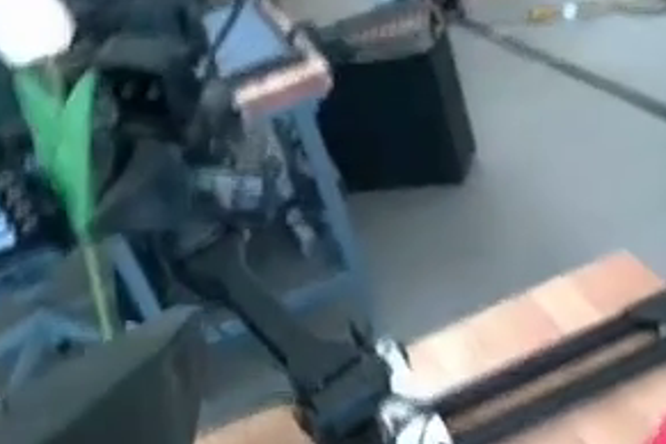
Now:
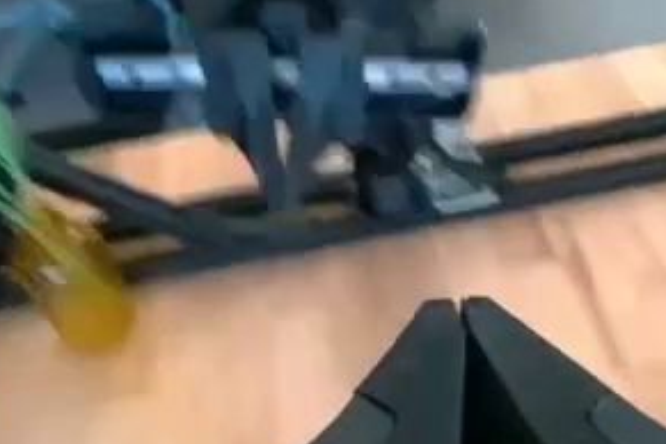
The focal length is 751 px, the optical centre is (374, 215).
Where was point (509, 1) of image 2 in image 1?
[468, 223]
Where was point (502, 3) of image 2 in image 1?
[463, 226]
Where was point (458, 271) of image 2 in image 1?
out of view
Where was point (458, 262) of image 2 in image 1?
out of view
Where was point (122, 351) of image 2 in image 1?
out of view
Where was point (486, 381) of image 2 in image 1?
on the gripper
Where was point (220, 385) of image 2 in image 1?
out of view
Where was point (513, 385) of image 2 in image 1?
on the gripper
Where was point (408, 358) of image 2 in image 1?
on the gripper
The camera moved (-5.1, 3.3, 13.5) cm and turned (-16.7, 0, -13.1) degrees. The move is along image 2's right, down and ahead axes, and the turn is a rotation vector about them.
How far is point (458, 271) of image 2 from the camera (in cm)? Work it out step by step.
Same point in image 1: out of view, so can't triangulate
Depth ≈ 60.6 cm
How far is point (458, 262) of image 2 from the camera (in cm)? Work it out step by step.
Same point in image 1: out of view, so can't triangulate
Depth ≈ 61.2 cm
